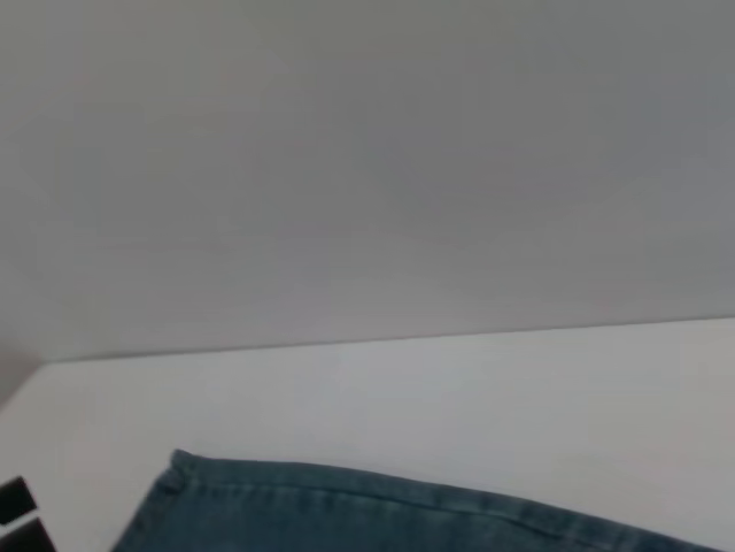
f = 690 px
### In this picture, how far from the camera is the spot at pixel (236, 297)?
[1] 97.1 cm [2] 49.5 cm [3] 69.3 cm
2

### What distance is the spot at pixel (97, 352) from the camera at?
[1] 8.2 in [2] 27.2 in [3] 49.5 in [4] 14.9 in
2

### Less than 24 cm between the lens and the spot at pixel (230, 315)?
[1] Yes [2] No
2

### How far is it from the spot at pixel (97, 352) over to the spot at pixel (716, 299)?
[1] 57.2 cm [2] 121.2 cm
1

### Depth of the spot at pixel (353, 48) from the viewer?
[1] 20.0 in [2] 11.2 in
2

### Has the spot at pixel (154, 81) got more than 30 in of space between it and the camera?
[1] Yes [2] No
2

